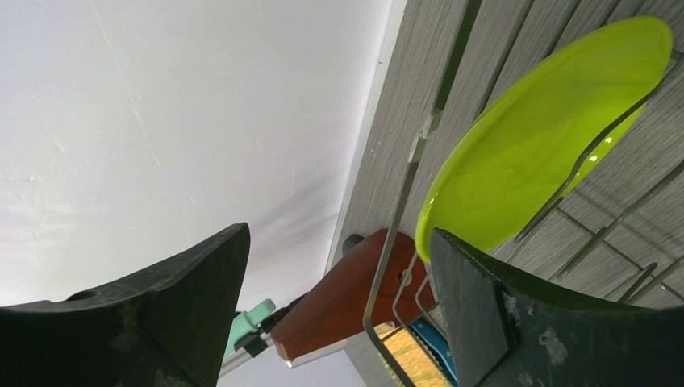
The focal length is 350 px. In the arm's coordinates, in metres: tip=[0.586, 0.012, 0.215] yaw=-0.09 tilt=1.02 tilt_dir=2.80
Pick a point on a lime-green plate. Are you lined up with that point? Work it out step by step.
Lime-green plate: pixel (506, 167)
Going straight down, the gripper lands at: (577, 127)
Offset right in the image ~ 0.019 m, after correcting for the viewing angle (in raw pixels, the point is left of the landing spot)
Offset up in the image ~ 0.017 m, after correcting for the viewing angle (in raw pixels, the point is below the landing spot)
Image right, in the arm's axes = (cos(yaw), sin(yaw)) = (cos(-0.09), sin(-0.09)) = (0.996, -0.090)
Image up, in the arm's axes = (-sin(yaw), cos(yaw)) = (0.090, 0.996)
Move = offset right * image right + offset up * image up = 0.019 * (0.996, -0.090) + 0.017 * (0.090, 0.996) = (0.020, 0.015) m
New position = tip + move = (0.586, 0.012) + (0.020, 0.015) = (0.606, 0.027) m
Distance to move = sqrt(0.020**2 + 0.015**2) = 0.025 m
Lined up (within 0.02 m)? 0.025 >= 0.02, so no
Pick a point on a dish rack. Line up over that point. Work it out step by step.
Dish rack: pixel (632, 294)
Going straight down, the gripper lands at: (577, 127)
Offset right in the image ~ 0.077 m
Offset up in the image ~ -0.096 m
Image right, in the arm's axes = (cos(yaw), sin(yaw)) = (cos(-0.09), sin(-0.09)) = (0.996, -0.090)
Image up, in the arm's axes = (-sin(yaw), cos(yaw)) = (0.090, 0.996)
Move = offset right * image right + offset up * image up = 0.077 * (0.996, -0.090) + (-0.096) * (0.090, 0.996) = (0.068, -0.103) m
New position = tip + move = (0.586, 0.012) + (0.068, -0.103) = (0.654, -0.091) m
Distance to move = sqrt(0.068**2 + (-0.103)**2) = 0.123 m
Lined up already (within 0.02 m)? 0.123 >= 0.02, so no
